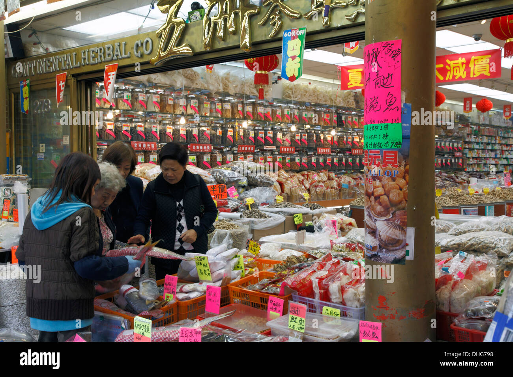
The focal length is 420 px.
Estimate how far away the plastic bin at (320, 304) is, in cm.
197.0
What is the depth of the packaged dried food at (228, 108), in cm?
716.0
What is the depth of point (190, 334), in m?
1.645
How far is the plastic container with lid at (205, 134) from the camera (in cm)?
684.4
